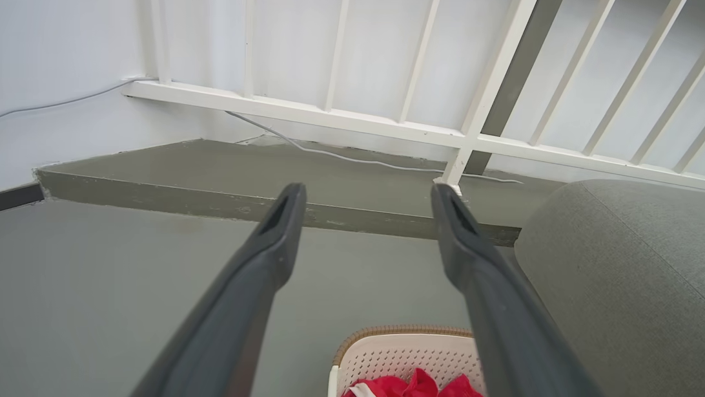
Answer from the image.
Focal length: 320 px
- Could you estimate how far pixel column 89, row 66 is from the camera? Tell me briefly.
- The camera is 61.6 cm from pixel column 89, row 66.
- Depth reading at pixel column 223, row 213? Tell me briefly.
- I'd say 75.4 cm.
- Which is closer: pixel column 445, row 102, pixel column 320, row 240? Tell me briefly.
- Looks like pixel column 320, row 240.
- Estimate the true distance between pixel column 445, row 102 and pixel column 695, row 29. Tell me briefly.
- Around 70.9 cm.
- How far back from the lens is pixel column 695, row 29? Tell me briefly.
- It's about 77.1 cm away.
